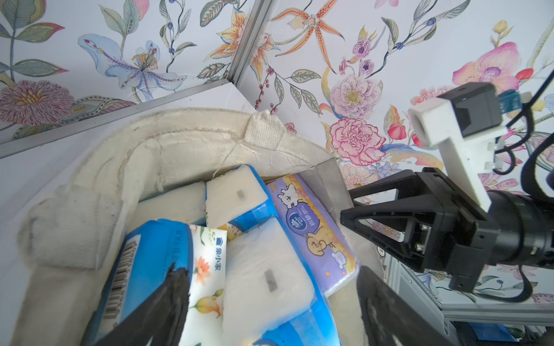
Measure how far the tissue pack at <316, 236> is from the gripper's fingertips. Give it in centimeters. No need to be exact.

about 12 cm

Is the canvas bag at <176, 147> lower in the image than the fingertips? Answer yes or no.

no

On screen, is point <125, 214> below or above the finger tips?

above

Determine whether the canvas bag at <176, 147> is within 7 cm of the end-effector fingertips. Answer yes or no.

no

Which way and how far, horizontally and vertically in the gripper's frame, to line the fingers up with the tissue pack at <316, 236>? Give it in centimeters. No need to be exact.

right 4 cm, down 7 cm

